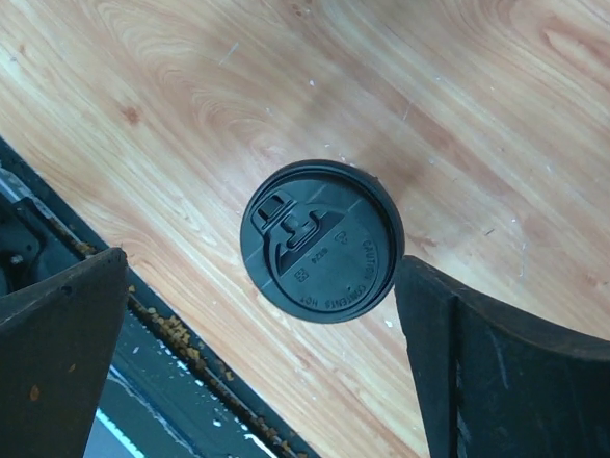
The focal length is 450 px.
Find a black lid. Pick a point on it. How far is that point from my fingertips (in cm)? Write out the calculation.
Where the fingertips would meet: pixel (260, 260), depth ≈ 14.9 cm
Black lid: pixel (320, 229), depth ≈ 23.2 cm
Forward = object depth - fingertip depth = 23.2 - 14.9 = 8.3 cm
Right of the fingertips ≈ 2.8 cm
Down from the fingertips ≈ -0.6 cm
Straight-line distance = √(forward² + right² + down²) = √(8.3² + 2.8² + (-0.6)²) = 8.8 cm
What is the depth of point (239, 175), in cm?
36.7
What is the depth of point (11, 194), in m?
0.452
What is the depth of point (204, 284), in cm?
39.8
